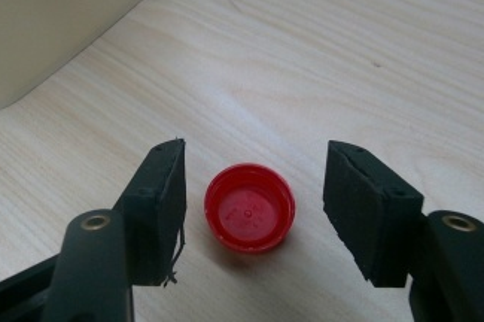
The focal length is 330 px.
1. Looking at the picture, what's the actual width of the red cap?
1.3in
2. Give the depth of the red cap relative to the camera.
5.0in
